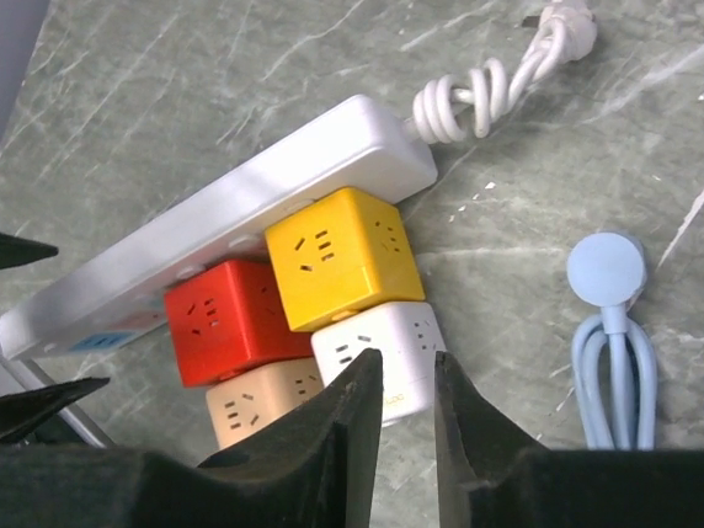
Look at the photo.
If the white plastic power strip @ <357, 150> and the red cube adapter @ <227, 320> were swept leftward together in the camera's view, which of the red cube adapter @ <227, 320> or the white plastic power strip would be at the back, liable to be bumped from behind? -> the white plastic power strip
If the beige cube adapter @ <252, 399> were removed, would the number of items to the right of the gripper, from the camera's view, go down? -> no
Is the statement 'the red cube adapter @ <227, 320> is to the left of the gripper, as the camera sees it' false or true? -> true
